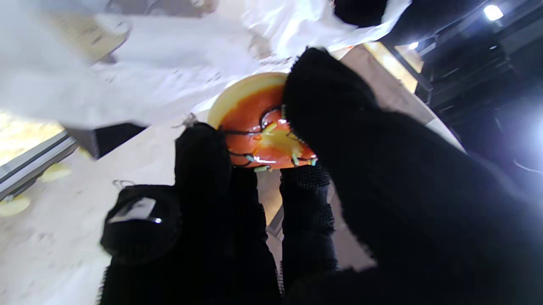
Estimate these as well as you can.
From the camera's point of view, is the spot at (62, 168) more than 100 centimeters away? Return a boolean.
false
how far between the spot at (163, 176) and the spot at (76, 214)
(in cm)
about 16.0 centimeters
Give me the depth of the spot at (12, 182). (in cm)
about 40.9 centimeters
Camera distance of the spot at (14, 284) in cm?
about 35.1 centimeters
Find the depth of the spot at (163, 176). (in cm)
about 49.6 centimeters
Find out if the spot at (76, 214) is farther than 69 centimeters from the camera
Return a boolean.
false
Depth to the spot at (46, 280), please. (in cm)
about 36.6 centimeters
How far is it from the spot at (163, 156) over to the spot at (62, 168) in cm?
about 18.3 centimeters
